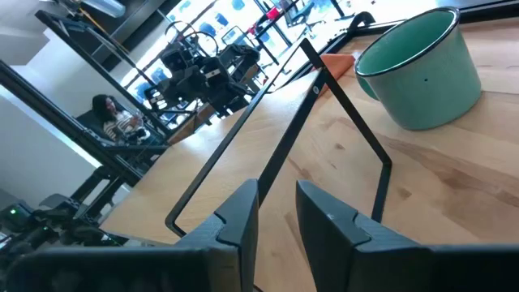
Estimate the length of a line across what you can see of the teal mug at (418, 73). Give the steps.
Actual size ≈ 13.7 cm
Endpoints: (399, 24), (440, 125)
Size in the image = √((440 − 399)² + (125 − 24)²) = 109 px
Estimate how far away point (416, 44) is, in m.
0.32
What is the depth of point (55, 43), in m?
3.77
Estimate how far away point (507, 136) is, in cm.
24.1
